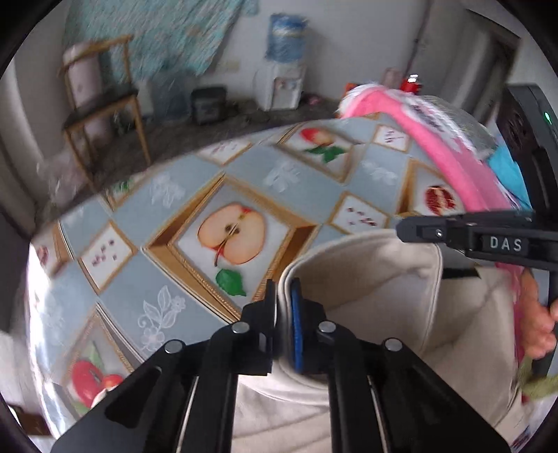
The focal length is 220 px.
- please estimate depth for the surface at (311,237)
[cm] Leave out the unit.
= 21.7
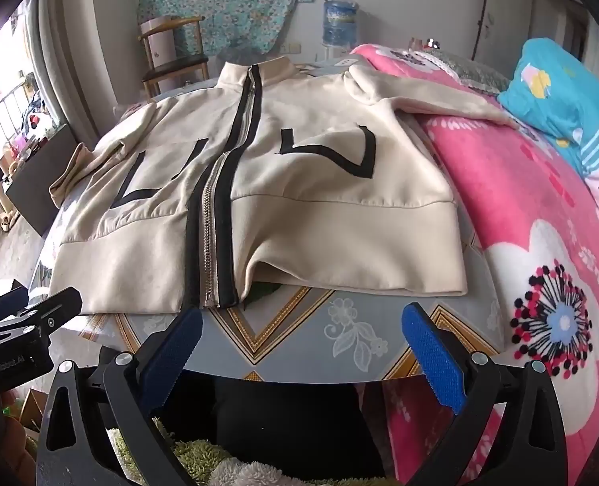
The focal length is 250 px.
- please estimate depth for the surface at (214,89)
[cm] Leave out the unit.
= 42.4
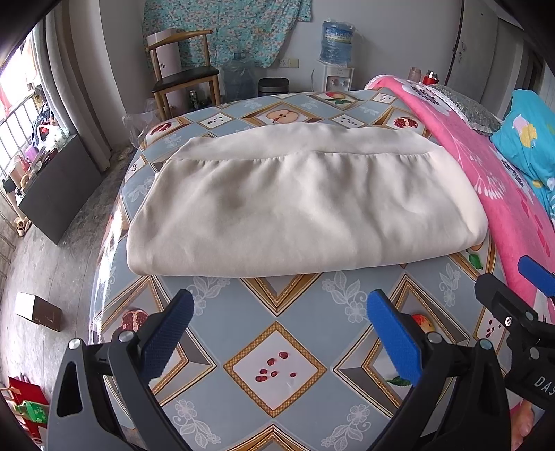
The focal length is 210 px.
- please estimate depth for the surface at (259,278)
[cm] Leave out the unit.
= 21.7
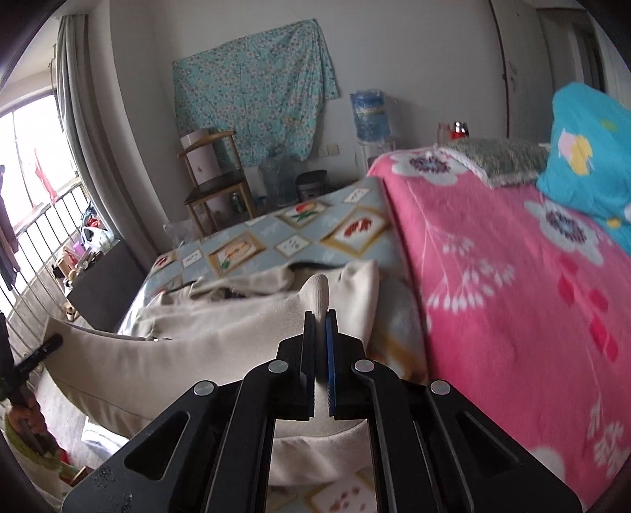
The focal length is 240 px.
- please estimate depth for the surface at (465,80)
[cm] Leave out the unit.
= 134.6
